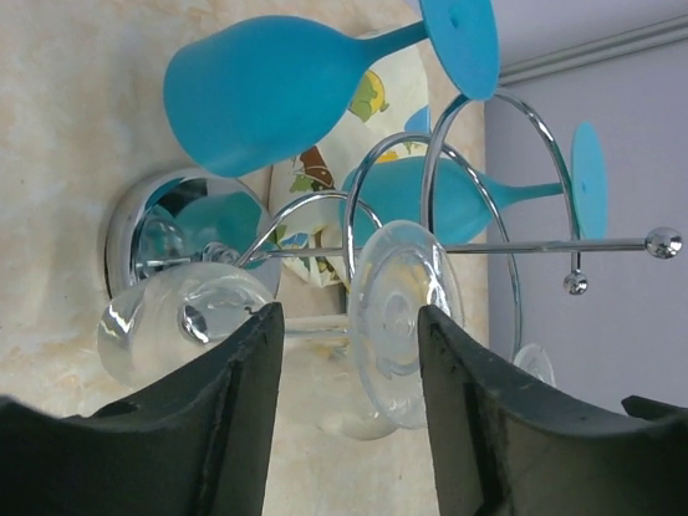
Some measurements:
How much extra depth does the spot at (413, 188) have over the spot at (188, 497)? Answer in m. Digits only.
0.245
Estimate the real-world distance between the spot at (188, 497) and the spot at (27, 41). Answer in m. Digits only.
0.323
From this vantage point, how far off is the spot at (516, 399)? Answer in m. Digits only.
0.078
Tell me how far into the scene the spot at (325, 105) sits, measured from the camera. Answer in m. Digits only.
0.251
